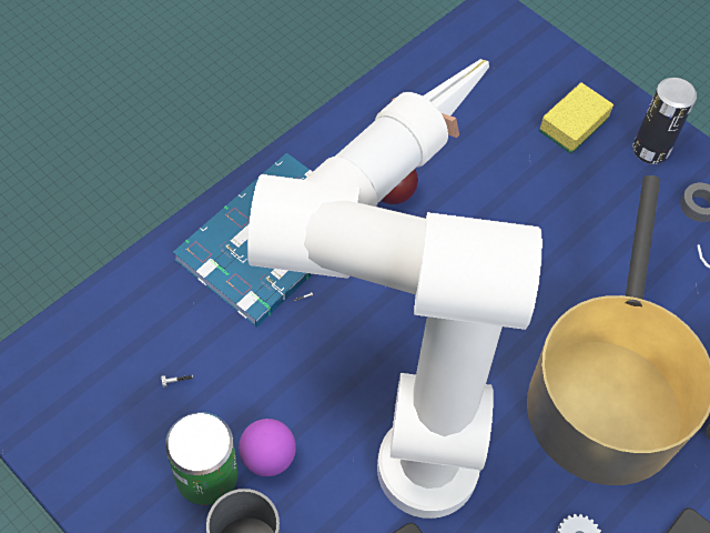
direct distance the sponge at <576, 118>–the can at <202, 458>: 0.7m
the ball at <266, 448> vs the sponge at <576, 118> farther: The sponge
pixel <368, 526> depth (from camera): 1.2m
3D dist the ball at <266, 448> to pixel <645, 0>: 1.9m
estimated depth of pixel <645, 0>: 2.7m
